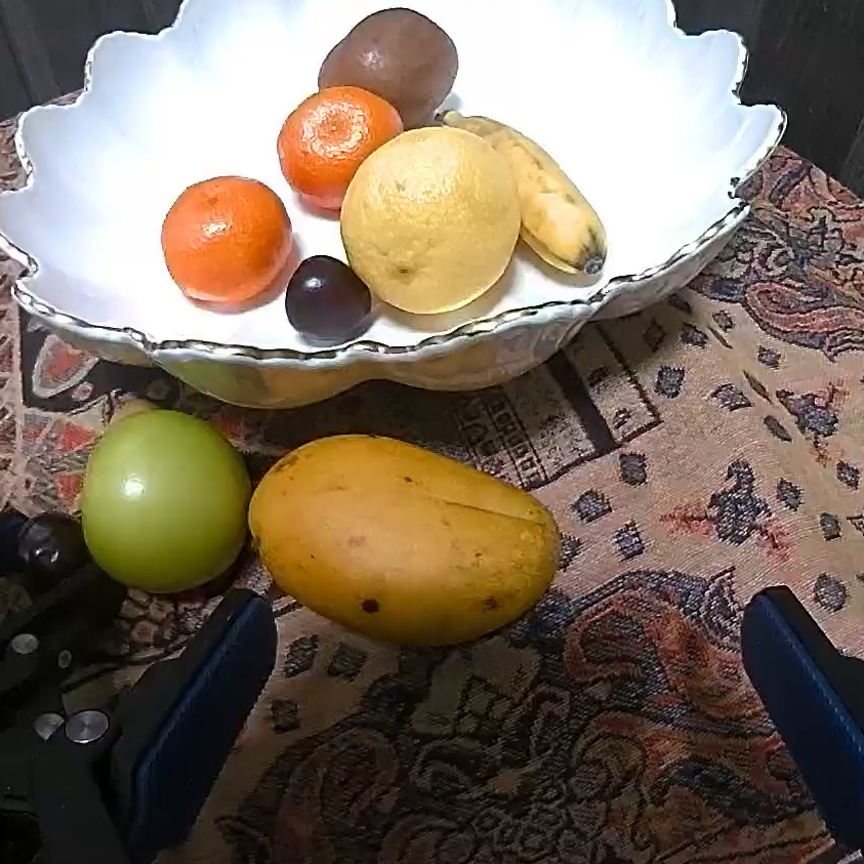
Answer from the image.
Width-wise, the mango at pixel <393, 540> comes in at 4.6 centimetres.
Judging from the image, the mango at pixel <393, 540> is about 7.1 centimetres long.
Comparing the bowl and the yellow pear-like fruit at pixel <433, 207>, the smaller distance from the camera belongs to the yellow pear-like fruit.
